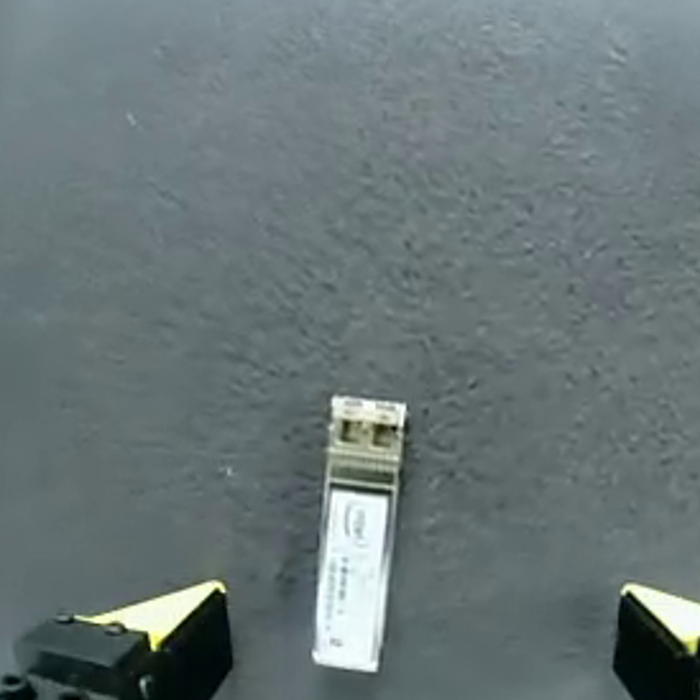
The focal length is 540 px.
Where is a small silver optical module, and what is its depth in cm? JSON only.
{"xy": [364, 425], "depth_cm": 10.0}
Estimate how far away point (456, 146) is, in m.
0.11
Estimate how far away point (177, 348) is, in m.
0.10
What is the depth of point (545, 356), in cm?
10.5
